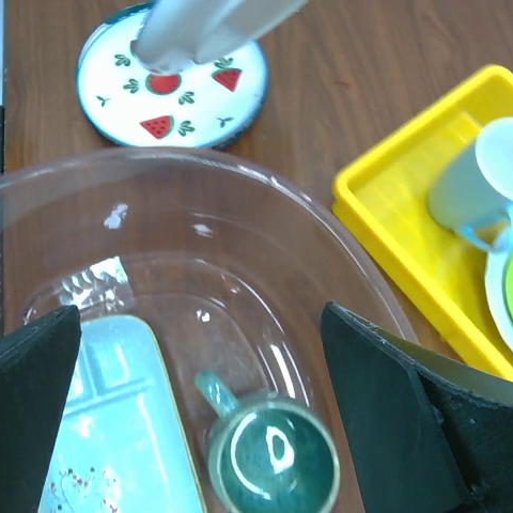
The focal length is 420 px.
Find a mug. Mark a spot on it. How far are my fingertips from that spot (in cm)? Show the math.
Where the fingertips would meet: at (198, 313), depth ≈ 14.9 cm
Mug: at (271, 453), depth ≈ 37.7 cm
Ahead = object depth − fingertip depth = 37.7 − 14.9 = 22.8 cm
Right of the fingertips ≈ 6.4 cm
Down from the fingertips ≈ 15.4 cm
Distance = √(ahead² + right² + down²) = √(22.8² + 6.4² + 15.4²) = 28.2 cm
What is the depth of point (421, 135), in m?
0.458
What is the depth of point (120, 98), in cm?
45.9
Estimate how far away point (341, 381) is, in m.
0.128
